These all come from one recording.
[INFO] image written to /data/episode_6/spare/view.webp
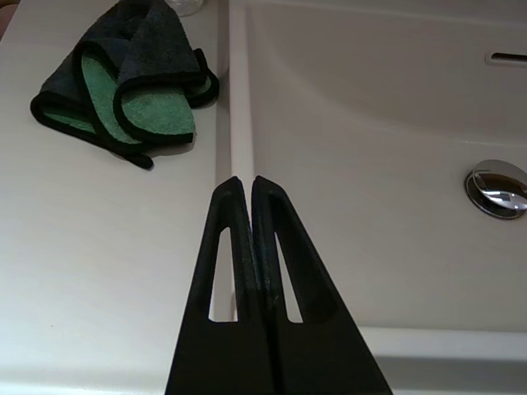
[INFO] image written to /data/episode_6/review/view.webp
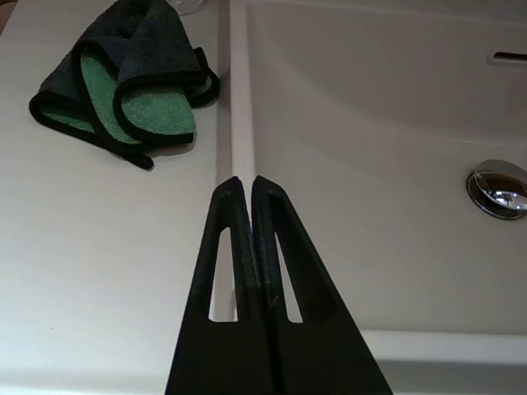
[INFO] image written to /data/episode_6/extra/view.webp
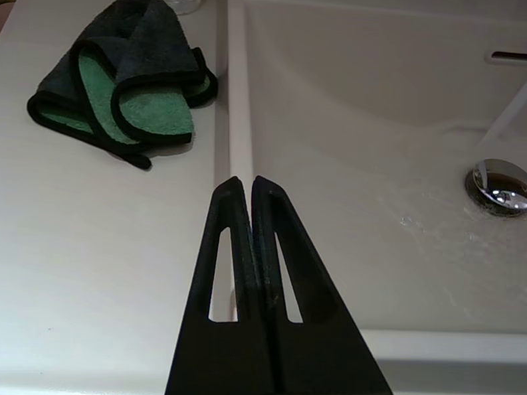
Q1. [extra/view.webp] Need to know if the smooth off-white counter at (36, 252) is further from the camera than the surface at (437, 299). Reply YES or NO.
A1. NO

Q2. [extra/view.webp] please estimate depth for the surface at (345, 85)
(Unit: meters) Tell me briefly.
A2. It's 0.486 m away.

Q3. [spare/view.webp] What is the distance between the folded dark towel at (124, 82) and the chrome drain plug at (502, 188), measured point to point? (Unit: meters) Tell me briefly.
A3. I get 0.389 m.

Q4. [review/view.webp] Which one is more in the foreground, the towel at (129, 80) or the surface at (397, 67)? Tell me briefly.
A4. the towel at (129, 80)

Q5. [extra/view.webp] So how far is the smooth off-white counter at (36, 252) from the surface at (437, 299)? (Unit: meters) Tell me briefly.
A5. roughly 0.321 m

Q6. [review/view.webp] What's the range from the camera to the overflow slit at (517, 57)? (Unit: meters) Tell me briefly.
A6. 0.487 m.

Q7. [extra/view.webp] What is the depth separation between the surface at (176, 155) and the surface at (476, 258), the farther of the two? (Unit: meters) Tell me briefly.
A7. Roughly 0.062 m.

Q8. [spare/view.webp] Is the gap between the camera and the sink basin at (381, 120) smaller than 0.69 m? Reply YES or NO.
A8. YES

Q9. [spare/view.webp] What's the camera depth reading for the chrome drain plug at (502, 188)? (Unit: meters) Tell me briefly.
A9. The chrome drain plug at (502, 188) sits about 0.473 m away.

